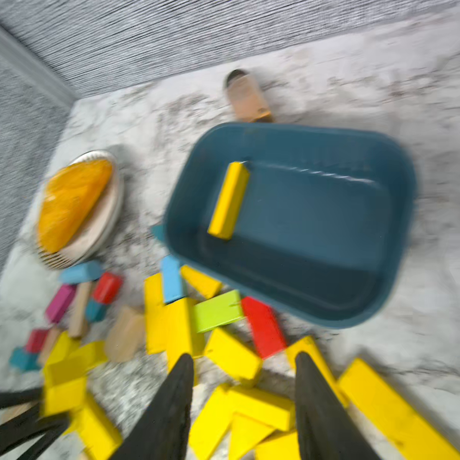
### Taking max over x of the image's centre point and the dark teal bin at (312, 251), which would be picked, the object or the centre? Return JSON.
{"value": "the object"}

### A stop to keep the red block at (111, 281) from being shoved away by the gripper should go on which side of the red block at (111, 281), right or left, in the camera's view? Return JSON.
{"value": "left"}

